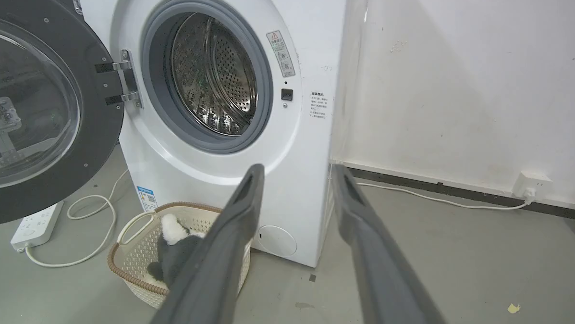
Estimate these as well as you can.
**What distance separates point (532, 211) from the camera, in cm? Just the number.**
84.6

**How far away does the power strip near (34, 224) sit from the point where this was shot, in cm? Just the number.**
75.1

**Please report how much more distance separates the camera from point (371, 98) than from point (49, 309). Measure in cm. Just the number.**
33.4

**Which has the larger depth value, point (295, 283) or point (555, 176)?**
point (555, 176)

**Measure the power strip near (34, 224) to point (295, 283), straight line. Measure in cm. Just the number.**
86.7

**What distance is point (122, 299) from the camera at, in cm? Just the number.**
57.8

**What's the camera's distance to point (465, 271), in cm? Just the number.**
65.0

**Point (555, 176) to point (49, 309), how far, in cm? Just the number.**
157.0

